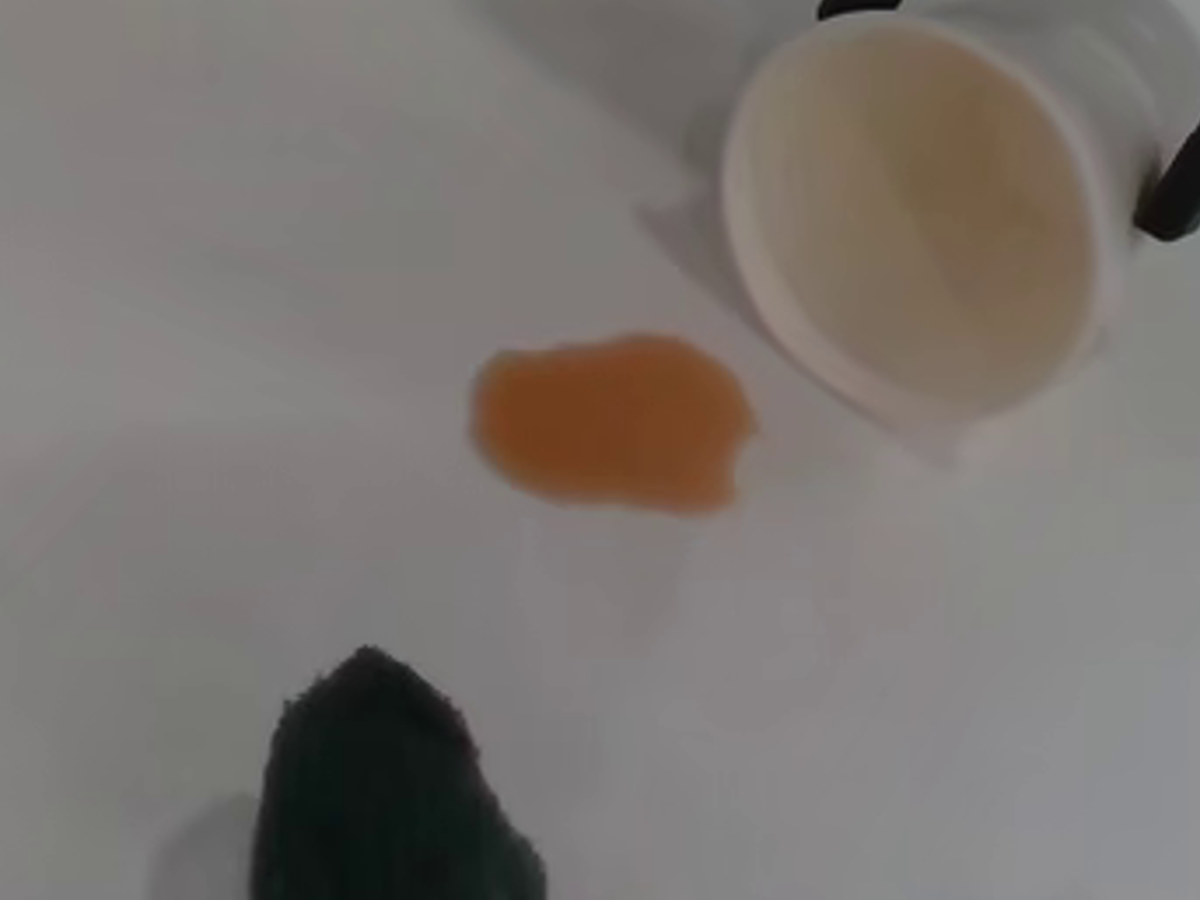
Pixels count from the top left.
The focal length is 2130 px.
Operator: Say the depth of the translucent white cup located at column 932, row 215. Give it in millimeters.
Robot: 380mm
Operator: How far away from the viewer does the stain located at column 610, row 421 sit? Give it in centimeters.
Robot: 34.8cm
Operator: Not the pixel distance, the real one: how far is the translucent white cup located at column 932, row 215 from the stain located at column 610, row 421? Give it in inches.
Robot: 2.8in
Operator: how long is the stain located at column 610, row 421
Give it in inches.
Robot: 1.8in
